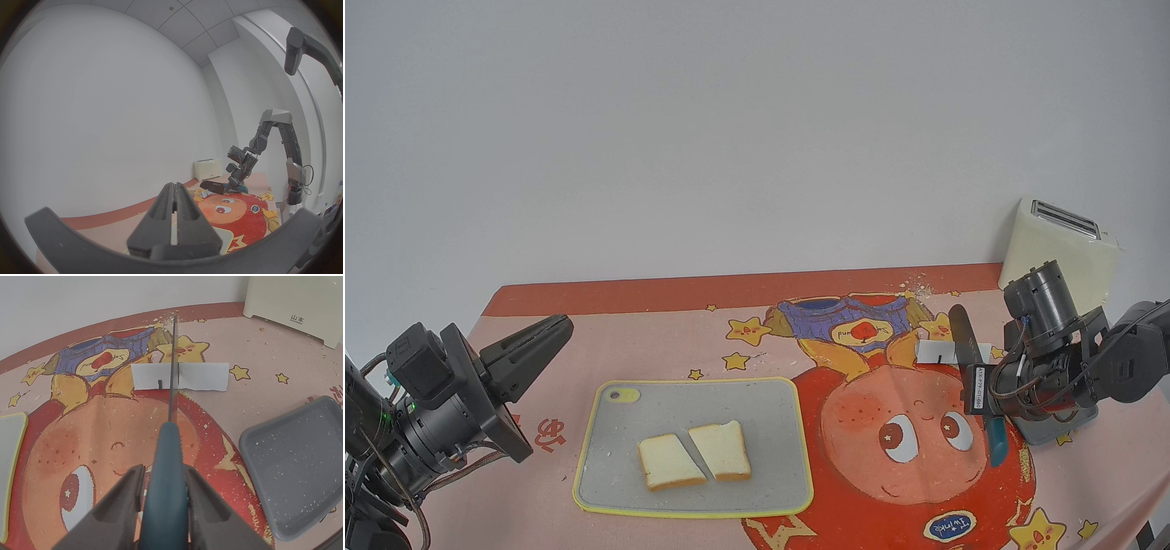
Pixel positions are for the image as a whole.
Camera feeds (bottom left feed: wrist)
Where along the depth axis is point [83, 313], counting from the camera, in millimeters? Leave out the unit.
285
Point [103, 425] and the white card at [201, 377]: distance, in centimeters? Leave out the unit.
12.7
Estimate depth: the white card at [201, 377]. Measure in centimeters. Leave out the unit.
17.0
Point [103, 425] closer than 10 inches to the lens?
yes
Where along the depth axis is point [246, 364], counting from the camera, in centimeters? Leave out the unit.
19.8
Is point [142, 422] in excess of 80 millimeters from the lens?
yes
